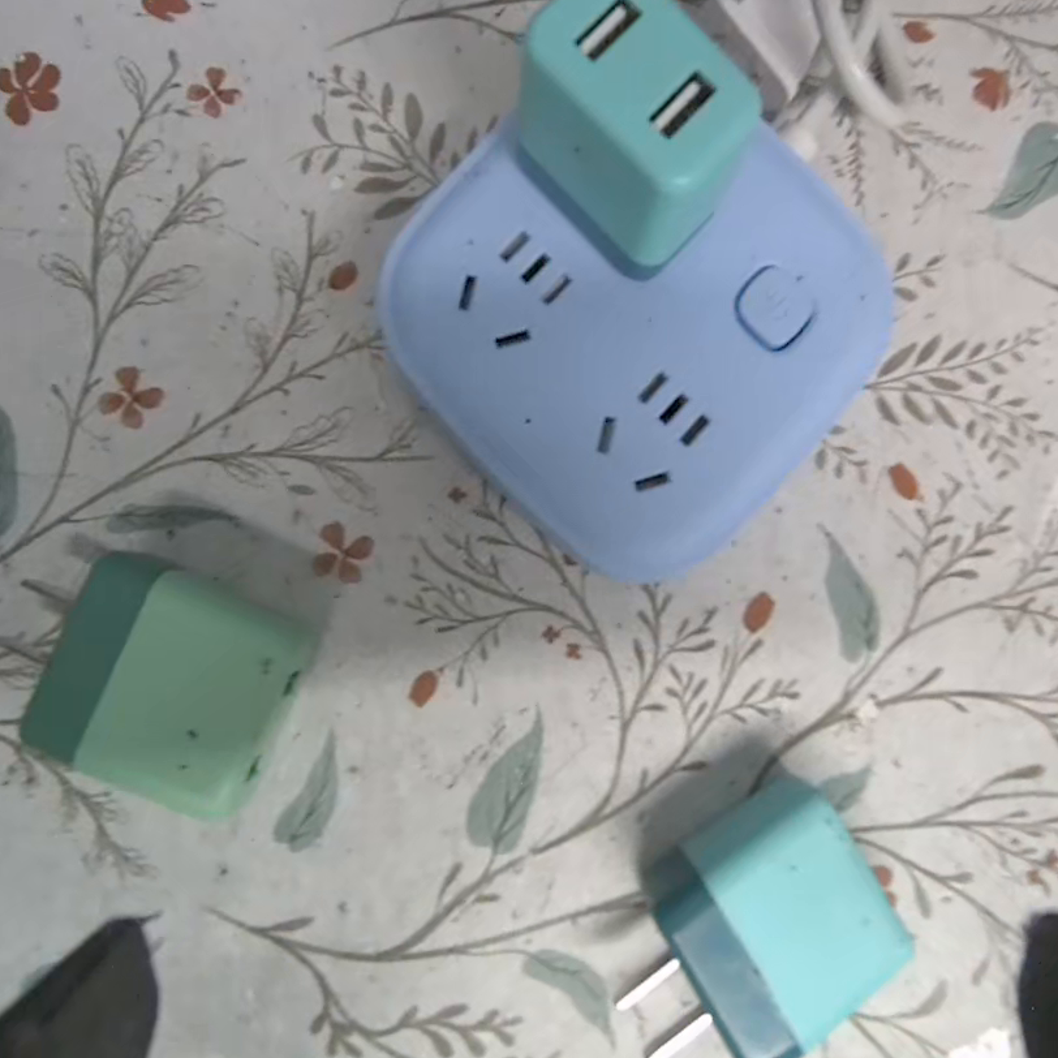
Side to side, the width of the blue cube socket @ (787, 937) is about 1.7 inches.
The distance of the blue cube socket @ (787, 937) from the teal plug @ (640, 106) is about 6.2 inches.
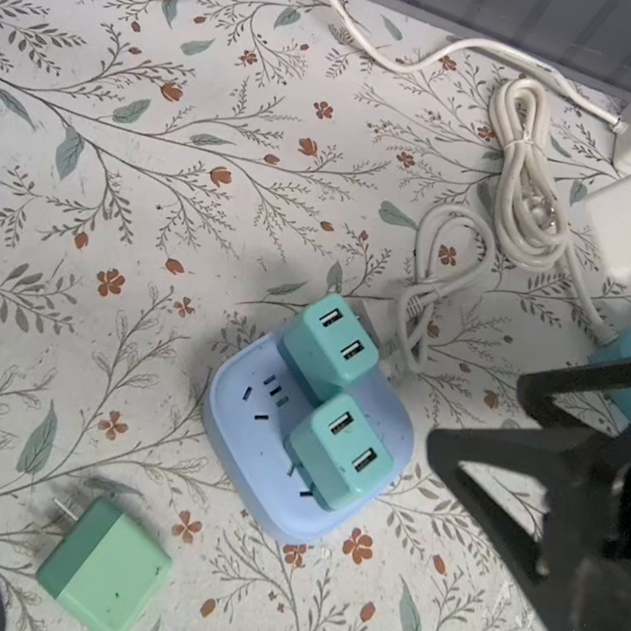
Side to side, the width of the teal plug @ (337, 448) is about 1.5 inches.
